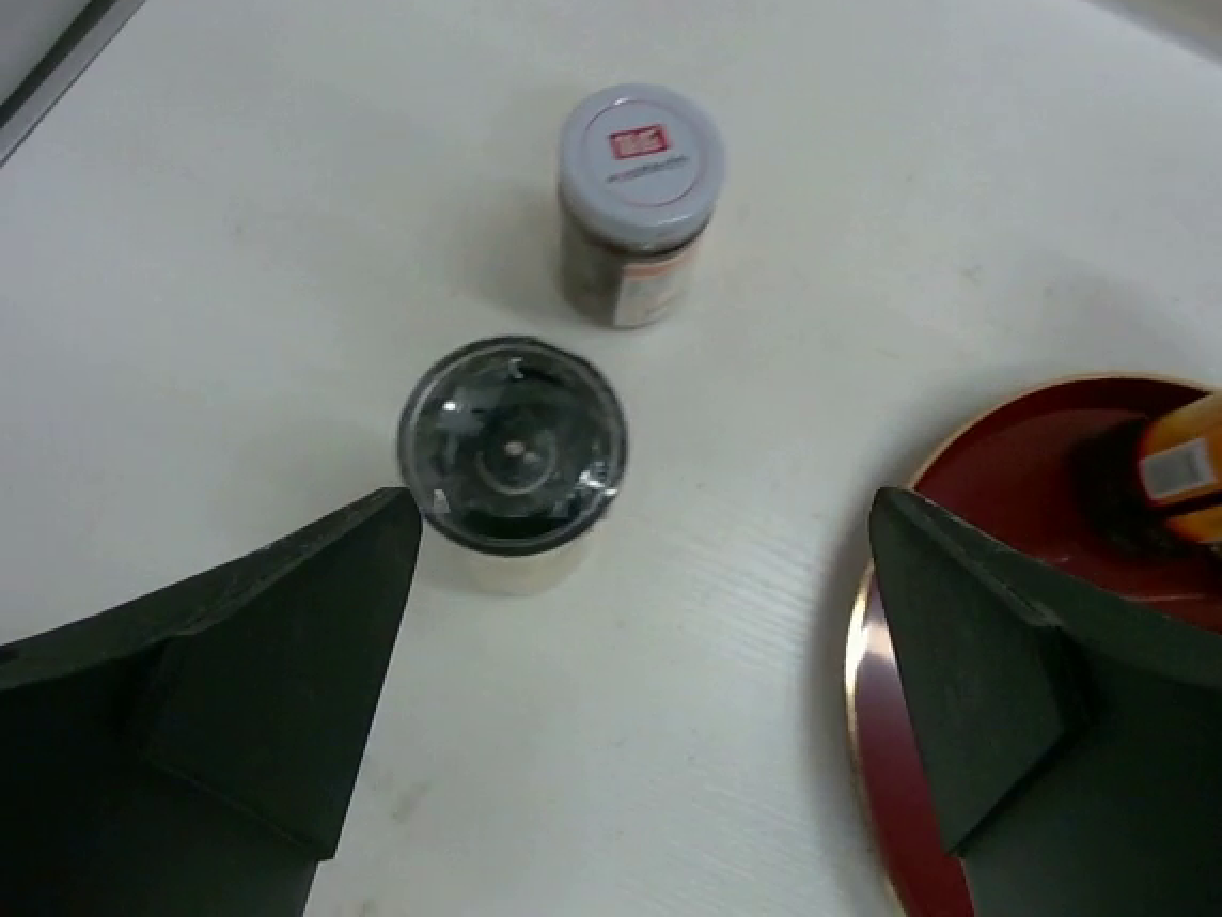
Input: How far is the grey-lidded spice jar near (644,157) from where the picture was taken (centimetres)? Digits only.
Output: 30.1
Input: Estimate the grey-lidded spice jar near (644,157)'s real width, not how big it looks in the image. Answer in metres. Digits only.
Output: 0.055
